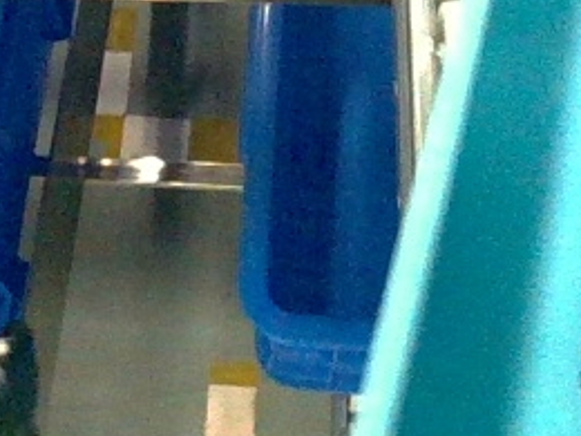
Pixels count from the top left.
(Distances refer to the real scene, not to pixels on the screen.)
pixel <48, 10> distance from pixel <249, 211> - 239 mm
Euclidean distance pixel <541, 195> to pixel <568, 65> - 32 mm
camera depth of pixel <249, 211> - 492 mm
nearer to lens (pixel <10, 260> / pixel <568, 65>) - Pixel <568, 65>
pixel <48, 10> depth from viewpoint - 617 mm
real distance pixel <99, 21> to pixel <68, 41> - 62 mm
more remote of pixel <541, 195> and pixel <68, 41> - Pixel <68, 41>
